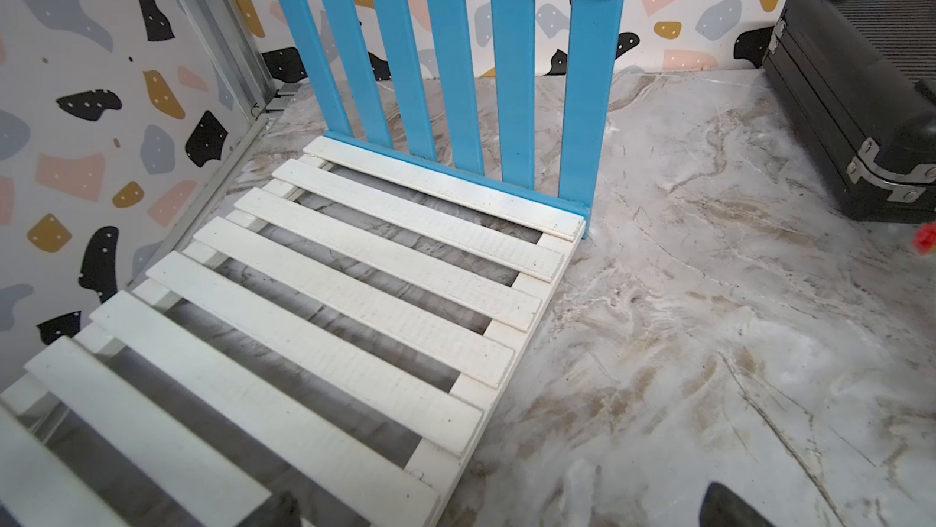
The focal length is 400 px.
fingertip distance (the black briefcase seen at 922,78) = 0.300 metres
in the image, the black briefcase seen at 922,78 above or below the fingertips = above
